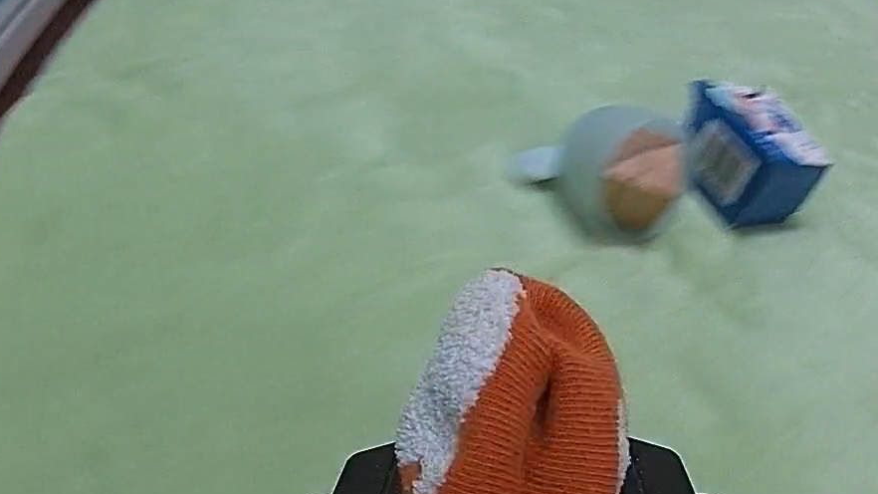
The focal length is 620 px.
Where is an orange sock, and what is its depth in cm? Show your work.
Location: (513, 455)
Edges: (395, 457), (628, 465)
Span in pixels = √((628 − 395)² + (465 − 457)²) = 233 px
True span ≈ 3.1 cm
Distance = focal length × true span ÷ span in pixels = 620 × 3.1 ÷ 233 = 8.2 cm
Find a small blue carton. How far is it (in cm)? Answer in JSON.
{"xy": [757, 156], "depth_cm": 27.3}
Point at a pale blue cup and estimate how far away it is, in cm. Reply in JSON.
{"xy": [612, 181], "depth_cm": 25.5}
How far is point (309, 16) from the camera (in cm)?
37.2
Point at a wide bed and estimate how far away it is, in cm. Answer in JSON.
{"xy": [413, 27], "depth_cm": 37.6}
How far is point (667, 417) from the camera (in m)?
0.214
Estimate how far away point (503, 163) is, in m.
0.295
